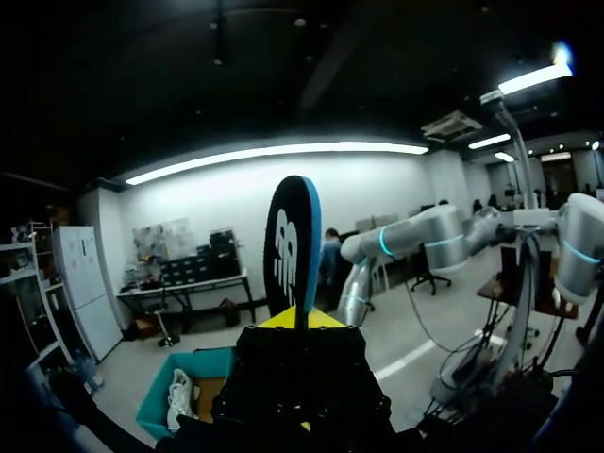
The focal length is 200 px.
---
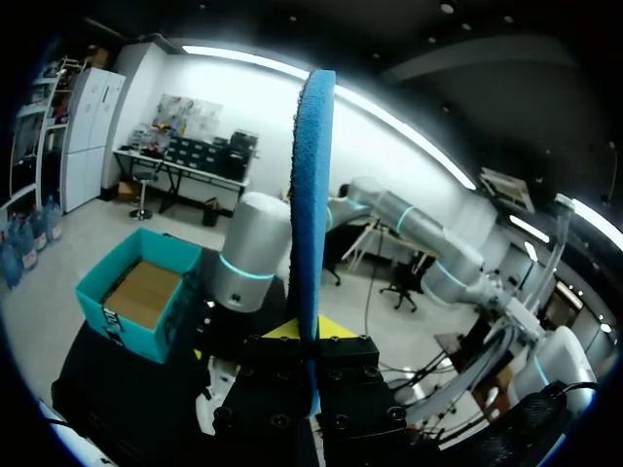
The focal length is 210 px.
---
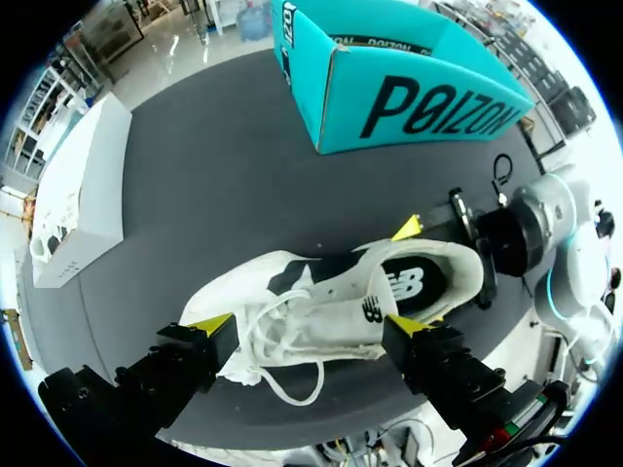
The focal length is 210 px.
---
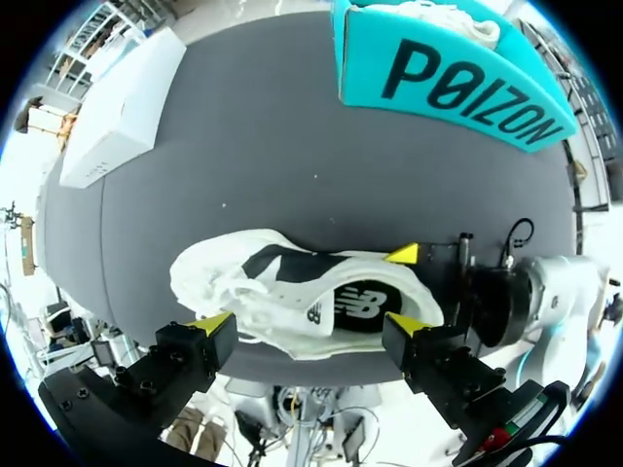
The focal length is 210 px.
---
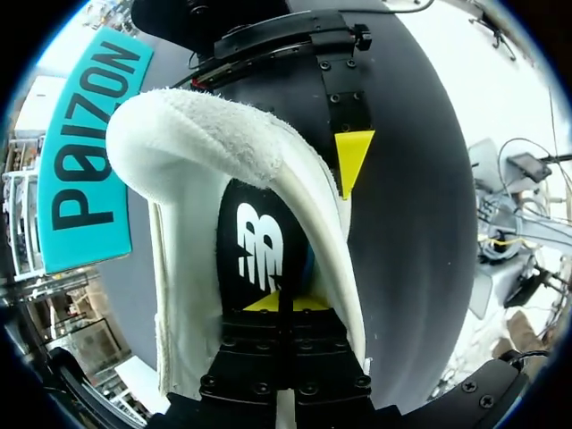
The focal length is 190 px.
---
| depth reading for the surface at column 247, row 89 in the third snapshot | 0.9 feet |
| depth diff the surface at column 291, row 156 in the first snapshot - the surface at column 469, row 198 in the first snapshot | -3.9 feet |
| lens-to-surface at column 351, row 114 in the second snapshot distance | 9.2 feet |
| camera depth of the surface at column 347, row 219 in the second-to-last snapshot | 0.8 feet |
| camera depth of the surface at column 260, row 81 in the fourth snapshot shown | 0.8 feet |
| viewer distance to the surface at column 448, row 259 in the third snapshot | 0.5 feet |
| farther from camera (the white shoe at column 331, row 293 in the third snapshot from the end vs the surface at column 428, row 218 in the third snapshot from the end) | The surface at column 428, row 218 in the third snapshot from the end |
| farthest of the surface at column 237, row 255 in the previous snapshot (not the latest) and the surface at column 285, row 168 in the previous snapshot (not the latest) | The surface at column 285, row 168 in the previous snapshot (not the latest) |
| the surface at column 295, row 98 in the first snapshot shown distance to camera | 7.6 feet |
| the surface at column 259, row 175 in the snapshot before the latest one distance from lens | 0.8 feet |
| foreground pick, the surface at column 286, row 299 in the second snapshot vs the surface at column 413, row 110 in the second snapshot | The surface at column 286, row 299 in the second snapshot |
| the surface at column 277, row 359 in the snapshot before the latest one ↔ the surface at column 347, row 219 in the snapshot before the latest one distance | 0.7 feet |
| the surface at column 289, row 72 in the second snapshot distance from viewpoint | 7.0 feet |
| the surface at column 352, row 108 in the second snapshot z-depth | 9.1 feet |
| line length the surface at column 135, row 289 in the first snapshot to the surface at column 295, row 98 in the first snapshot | 12.6 feet |
